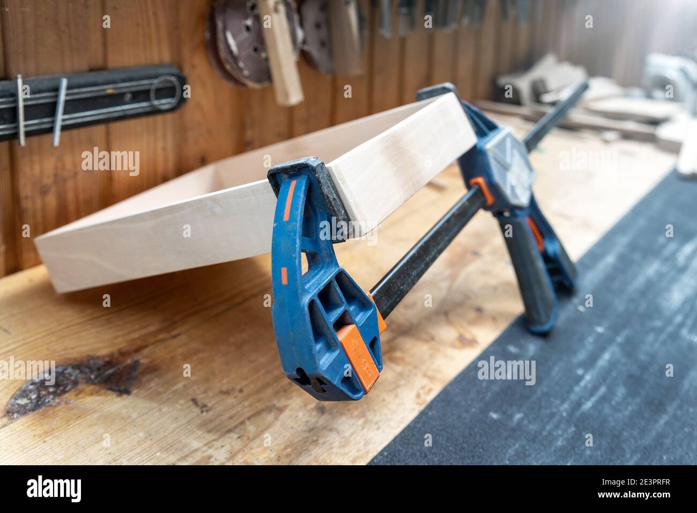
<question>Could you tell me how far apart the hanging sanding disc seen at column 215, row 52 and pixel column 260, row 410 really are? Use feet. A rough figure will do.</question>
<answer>2 ft</answer>
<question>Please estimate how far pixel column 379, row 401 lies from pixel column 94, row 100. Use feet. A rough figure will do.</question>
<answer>2 ft</answer>
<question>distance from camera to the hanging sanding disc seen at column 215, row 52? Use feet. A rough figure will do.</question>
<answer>5 ft</answer>
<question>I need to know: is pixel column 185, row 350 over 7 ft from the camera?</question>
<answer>No</answer>
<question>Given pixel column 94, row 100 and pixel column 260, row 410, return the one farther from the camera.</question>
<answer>Pixel column 94, row 100</answer>
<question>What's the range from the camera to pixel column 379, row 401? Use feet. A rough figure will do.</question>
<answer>4 ft</answer>
